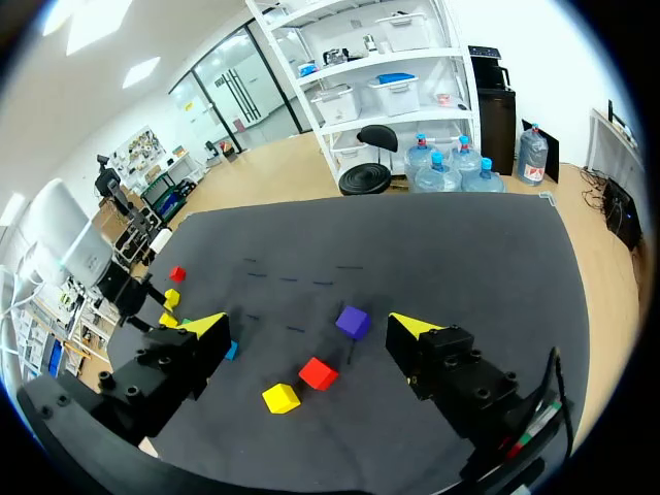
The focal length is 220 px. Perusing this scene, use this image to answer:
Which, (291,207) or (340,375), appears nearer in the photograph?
(340,375)

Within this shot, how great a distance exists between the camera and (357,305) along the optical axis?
0.960 ft

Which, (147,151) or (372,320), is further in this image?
(147,151)

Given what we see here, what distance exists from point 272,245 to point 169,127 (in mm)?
4878

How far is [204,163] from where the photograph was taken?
14.404 ft

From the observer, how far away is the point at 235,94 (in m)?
3.148

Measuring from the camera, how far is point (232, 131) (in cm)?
386.5

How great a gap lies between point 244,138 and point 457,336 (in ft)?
15.210

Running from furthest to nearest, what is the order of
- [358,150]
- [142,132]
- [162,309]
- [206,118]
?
[206,118] → [142,132] → [358,150] → [162,309]

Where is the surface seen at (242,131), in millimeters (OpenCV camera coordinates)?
(-1421, -2153, 3816)

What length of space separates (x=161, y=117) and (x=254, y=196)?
10.997 feet

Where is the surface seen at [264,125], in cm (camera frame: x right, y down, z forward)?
(-92.2, -212.3, 359.7)

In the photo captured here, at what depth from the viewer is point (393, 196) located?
1.353ft

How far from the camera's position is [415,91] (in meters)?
0.986

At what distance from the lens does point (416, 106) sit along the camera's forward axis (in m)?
1.075

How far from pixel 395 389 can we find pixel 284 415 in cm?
14.5

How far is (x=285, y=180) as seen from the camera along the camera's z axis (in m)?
2.420

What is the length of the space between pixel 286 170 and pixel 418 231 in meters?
2.471

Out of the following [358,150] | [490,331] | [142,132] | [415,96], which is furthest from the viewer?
[142,132]

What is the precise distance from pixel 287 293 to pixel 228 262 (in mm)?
199

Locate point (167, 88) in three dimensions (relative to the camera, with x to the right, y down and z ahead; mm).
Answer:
(-3204, -3309, 3074)

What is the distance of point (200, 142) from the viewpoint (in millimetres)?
4194

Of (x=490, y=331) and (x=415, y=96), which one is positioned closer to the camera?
(x=490, y=331)
